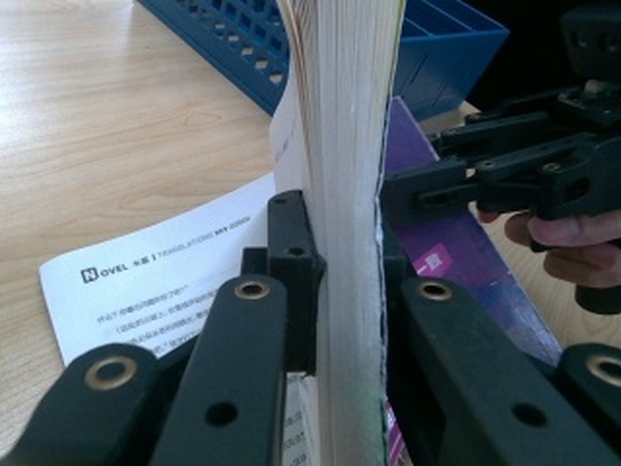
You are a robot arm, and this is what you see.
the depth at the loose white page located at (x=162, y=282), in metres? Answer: 0.194 metres
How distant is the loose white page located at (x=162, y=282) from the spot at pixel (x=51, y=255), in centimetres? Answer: 5.0 centimetres
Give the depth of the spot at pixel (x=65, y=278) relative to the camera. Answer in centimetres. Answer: 17.8 centimetres
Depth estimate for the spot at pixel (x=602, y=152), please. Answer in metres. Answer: 0.162 metres
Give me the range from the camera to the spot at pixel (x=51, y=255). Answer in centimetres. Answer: 18.4 centimetres
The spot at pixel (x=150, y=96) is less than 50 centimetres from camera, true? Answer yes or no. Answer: yes
